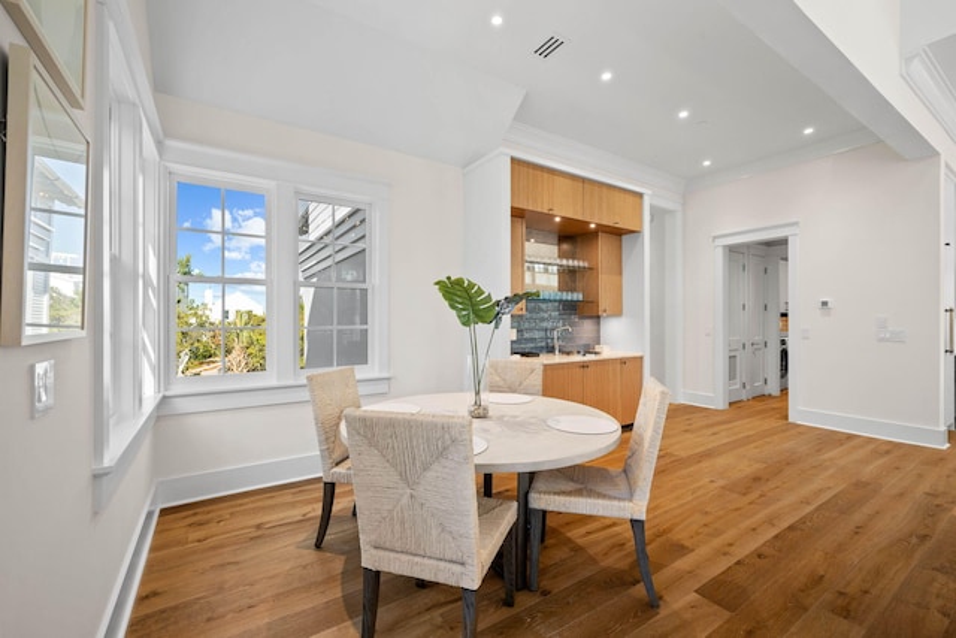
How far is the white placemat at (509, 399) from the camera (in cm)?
256.8
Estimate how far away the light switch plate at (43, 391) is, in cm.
103.1
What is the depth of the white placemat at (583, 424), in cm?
197.9
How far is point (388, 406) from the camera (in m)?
2.284
